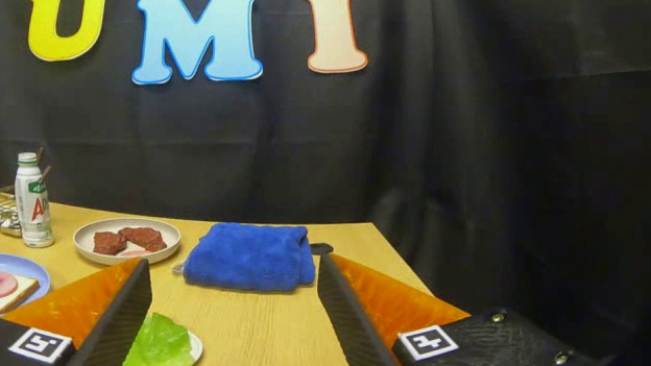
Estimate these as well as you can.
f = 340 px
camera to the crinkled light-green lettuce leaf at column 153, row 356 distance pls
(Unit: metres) About 0.252 metres.
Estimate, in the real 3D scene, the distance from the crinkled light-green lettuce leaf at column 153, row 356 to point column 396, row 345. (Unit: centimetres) It comes to 27.4 centimetres.
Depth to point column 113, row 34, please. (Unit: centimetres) The camera is 71.3 centimetres from point column 113, row 34.
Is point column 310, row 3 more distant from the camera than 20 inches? yes
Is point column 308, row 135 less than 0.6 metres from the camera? no
